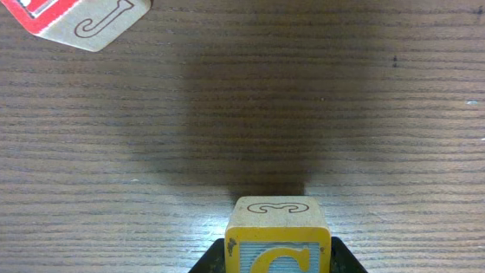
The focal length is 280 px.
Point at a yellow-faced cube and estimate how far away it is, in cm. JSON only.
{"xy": [278, 234], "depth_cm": 7.5}
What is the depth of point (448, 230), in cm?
13.0
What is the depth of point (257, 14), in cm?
10.7
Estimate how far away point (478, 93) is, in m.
0.118
